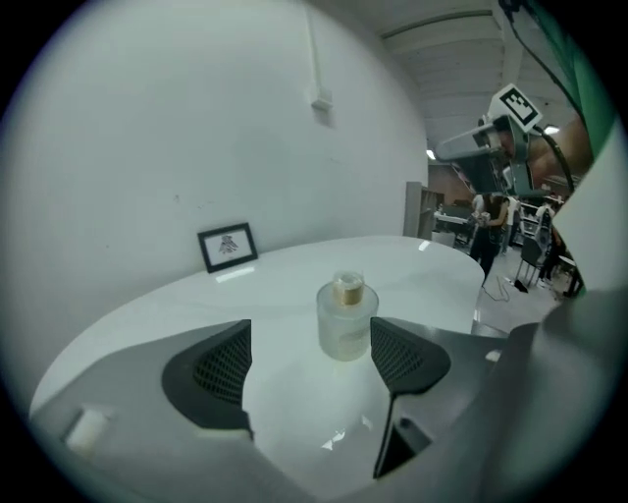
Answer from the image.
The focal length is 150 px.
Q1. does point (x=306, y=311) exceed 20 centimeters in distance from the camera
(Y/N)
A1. Y

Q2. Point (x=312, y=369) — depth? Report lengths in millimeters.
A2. The camera is 144 millimeters from point (x=312, y=369).

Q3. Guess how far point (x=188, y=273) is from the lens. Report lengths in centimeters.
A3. Depth: 34.9 centimeters.

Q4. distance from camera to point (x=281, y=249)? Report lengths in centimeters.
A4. That's 52.3 centimeters.

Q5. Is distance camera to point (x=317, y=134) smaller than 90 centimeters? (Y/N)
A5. Y

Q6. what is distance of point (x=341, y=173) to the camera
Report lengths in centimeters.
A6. 62.4 centimeters, roughly.

